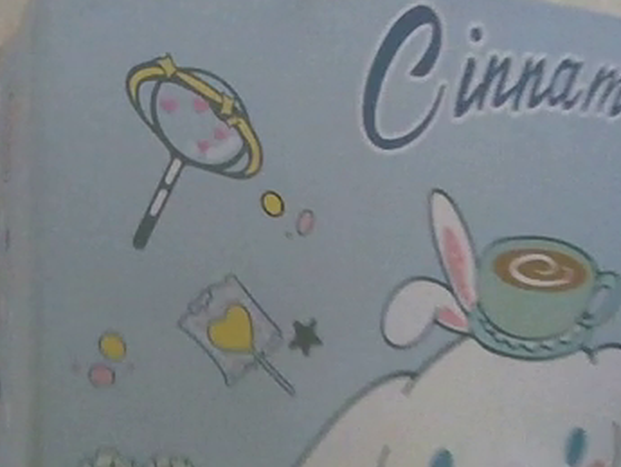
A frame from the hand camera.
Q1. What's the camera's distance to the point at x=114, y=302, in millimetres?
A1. 94 millimetres

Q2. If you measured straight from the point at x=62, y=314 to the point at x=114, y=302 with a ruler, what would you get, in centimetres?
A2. 0.7 centimetres

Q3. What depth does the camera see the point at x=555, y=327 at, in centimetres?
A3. 13.9 centimetres

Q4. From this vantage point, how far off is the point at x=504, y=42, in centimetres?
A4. 12.4 centimetres

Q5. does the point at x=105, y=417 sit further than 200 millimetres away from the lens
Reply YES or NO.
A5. NO

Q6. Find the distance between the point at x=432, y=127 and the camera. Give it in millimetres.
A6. 118 millimetres

